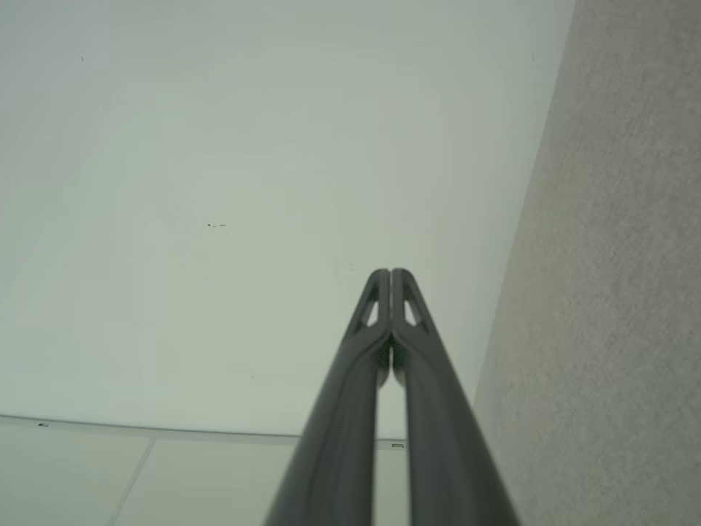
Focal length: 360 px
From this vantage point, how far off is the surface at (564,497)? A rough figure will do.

10 inches

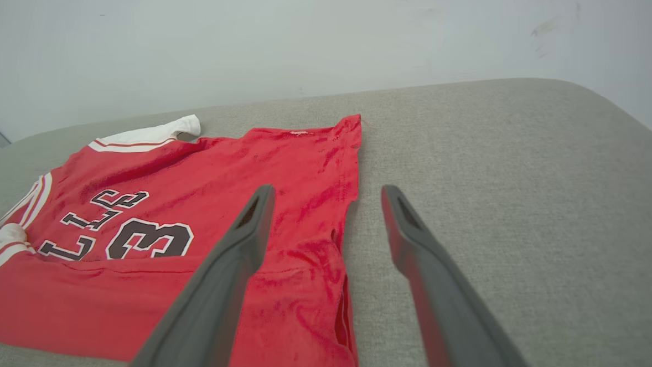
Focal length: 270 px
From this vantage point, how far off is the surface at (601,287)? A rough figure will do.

7 inches

